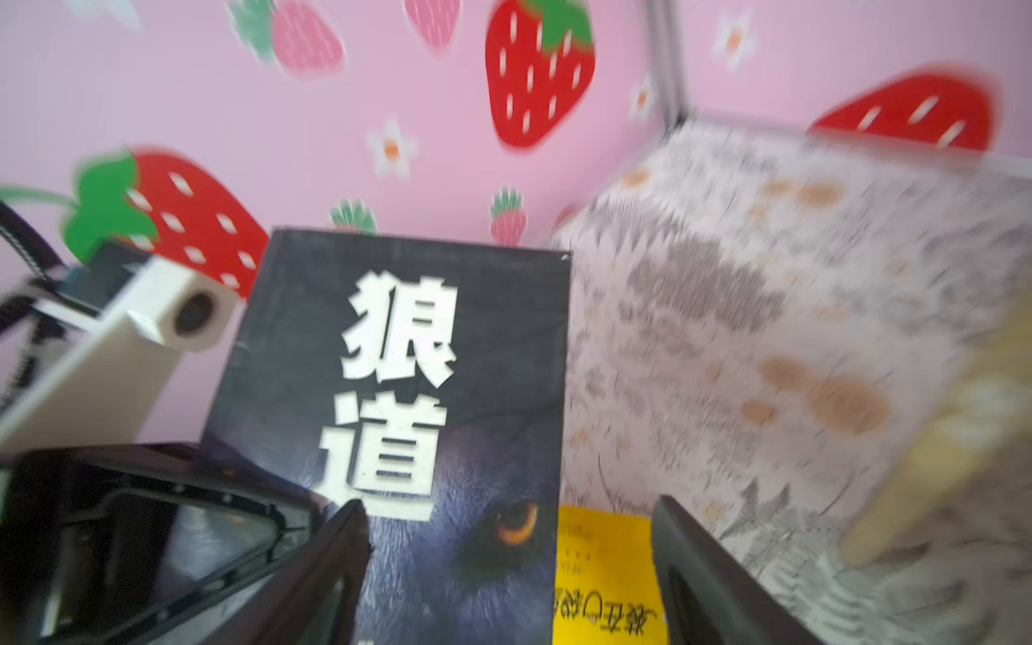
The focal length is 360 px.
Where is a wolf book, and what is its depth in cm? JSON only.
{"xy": [388, 395], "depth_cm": 14.7}
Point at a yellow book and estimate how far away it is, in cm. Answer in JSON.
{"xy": [607, 608], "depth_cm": 23.8}
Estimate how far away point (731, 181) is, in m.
0.43
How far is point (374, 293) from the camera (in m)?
0.16
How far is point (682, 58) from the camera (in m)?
0.54
